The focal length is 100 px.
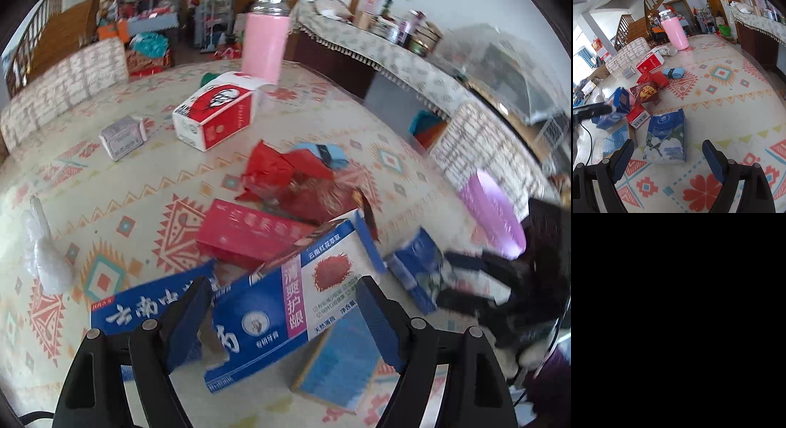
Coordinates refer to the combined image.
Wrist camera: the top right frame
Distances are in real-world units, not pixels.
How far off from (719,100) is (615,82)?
0.495 m

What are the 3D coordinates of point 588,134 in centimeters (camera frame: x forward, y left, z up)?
(24.5, 33.2, -10.1)

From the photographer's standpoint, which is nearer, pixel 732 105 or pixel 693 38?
pixel 732 105

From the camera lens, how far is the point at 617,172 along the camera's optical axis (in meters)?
0.055

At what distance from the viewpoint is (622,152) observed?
0.244 feet

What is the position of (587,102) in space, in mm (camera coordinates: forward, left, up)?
(519, 681, 43)

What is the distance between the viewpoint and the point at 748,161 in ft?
0.291

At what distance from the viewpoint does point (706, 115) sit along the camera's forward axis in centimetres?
15.3

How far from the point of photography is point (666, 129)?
0.415 ft

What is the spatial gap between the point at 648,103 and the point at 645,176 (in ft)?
0.496

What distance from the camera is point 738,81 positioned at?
172mm

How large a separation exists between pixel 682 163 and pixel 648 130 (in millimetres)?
67

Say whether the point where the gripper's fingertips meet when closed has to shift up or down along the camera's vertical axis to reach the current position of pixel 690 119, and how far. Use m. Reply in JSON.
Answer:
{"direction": "up", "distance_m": 0.024}

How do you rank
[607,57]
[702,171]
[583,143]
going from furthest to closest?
1. [607,57]
2. [583,143]
3. [702,171]

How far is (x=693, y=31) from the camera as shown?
11.022 feet

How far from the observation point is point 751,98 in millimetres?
139

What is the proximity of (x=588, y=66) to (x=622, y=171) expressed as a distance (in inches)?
287.95

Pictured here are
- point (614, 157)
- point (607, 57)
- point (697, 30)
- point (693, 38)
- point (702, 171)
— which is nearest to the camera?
point (614, 157)

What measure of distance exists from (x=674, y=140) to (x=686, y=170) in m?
0.044

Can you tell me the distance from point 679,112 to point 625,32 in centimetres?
470.1

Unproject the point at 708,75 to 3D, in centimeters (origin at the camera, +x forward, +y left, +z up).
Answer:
(21.0, -6.5, 6.8)

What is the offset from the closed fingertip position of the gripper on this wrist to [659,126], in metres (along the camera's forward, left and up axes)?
(0.007, 0.013, 0.017)

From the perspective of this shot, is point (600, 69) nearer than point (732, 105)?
No

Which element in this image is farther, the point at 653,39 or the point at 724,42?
the point at 653,39

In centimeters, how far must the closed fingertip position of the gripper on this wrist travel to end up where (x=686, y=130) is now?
3.4

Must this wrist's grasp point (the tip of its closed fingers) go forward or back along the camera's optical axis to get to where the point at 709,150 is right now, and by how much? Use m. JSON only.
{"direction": "back", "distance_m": 0.036}

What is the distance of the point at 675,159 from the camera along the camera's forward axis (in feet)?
0.327
